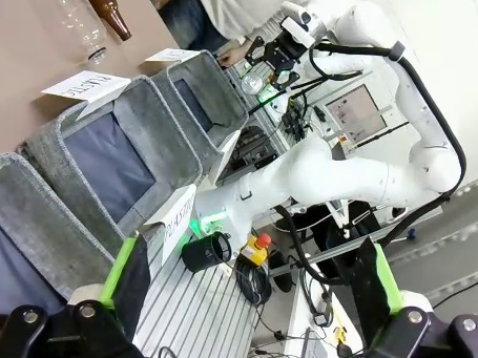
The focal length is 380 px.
| the black can longest visible dimension | 12.5 centimeters. |
| true distance the grey basket seen at column 212, row 102 to the black can seen at column 209, row 251 | 40.3 centimeters. |
| the black can physical width | 7.4 centimeters. |
